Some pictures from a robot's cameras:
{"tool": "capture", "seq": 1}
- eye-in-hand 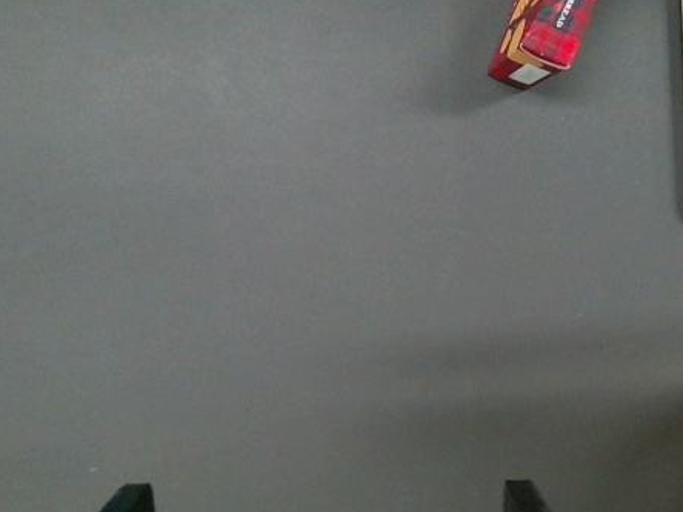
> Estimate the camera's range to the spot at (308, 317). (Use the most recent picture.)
Approximately 563mm.
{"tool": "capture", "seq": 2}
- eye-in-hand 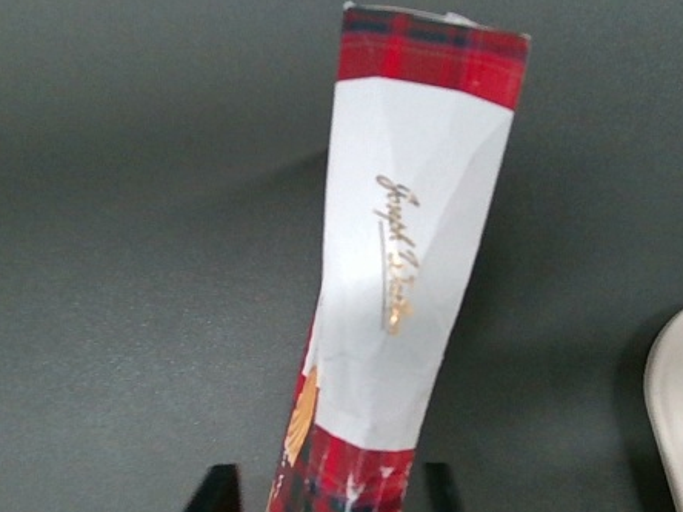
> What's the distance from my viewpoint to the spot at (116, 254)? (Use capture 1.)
Approximately 566mm.
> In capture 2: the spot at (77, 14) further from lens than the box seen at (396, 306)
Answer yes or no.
Yes.
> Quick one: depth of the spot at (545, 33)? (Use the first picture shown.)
Approximately 434mm.
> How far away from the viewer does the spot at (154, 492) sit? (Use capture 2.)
Approximately 219mm.
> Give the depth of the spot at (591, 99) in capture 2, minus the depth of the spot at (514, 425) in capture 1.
-333mm.
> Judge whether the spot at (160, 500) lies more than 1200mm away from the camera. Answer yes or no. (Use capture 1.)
No.
